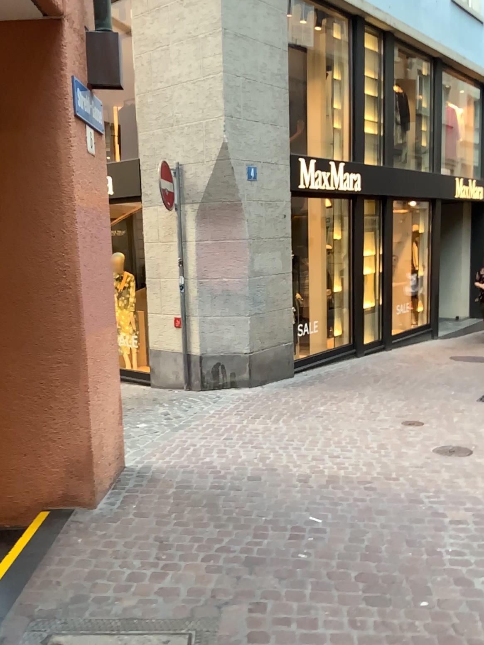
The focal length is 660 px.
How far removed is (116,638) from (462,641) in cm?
129

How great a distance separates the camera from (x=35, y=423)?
377cm

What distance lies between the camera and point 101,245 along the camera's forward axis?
13.5 ft

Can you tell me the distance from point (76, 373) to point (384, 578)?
2.01 metres

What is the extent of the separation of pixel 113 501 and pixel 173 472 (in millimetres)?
665

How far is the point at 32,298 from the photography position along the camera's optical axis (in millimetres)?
3674

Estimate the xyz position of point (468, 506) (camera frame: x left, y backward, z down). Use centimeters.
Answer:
(-132, -389, 107)

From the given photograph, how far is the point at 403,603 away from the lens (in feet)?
9.02

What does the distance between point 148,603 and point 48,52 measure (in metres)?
2.81

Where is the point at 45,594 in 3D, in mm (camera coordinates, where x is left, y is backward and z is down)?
(843, -2795, 1164)

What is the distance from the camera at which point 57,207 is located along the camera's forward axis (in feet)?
12.0

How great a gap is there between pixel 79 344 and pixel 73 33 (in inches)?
70.3

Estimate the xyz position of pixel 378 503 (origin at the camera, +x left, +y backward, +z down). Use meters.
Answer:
(-0.81, -3.94, 1.08)

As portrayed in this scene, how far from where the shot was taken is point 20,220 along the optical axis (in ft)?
11.9

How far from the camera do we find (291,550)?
3.28 m

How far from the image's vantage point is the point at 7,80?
3.53 metres

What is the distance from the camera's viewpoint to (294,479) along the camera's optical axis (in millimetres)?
4422
